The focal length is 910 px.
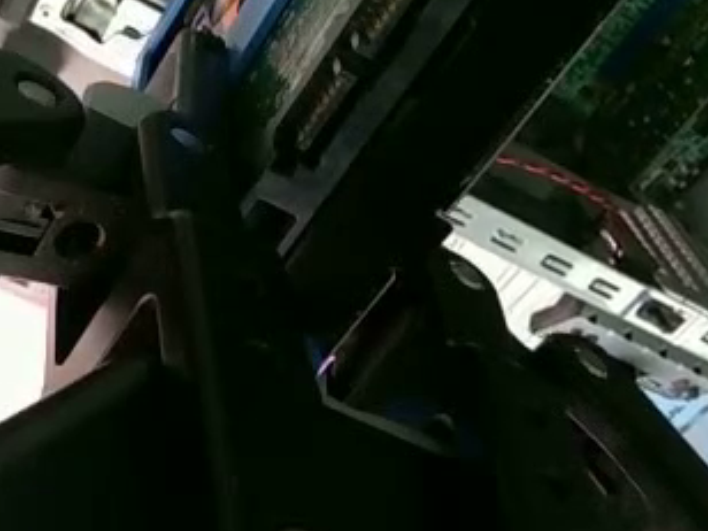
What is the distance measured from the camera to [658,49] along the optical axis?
0.44m

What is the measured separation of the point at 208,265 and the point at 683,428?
56.1 cm

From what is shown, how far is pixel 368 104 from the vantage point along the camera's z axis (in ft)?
0.38

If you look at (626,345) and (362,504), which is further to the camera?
(626,345)

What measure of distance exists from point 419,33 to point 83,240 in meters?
0.05

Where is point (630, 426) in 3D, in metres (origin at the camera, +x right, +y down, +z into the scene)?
(0.034, 0.020, 0.121)

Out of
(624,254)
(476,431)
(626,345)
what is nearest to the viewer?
(476,431)

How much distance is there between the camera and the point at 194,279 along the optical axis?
0.294 feet

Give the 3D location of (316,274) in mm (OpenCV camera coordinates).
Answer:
(-5, 1, 127)

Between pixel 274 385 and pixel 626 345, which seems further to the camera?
pixel 626 345

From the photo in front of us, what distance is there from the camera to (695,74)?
1.357 feet

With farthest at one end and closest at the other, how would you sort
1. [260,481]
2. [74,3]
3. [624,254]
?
[624,254]
[74,3]
[260,481]

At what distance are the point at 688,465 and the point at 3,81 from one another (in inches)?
3.74

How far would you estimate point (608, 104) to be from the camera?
0.45m

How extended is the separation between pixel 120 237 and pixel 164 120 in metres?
0.02

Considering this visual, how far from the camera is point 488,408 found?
0.10m

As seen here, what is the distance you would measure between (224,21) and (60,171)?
7.1 centimetres

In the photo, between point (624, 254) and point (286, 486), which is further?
point (624, 254)

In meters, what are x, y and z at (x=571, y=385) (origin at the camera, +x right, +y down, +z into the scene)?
(0.027, 0.015, 0.125)

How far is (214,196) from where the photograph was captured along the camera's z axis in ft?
0.35

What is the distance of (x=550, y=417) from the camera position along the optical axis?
0.336 feet

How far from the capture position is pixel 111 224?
0.11 meters

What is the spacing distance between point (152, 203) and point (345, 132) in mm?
29
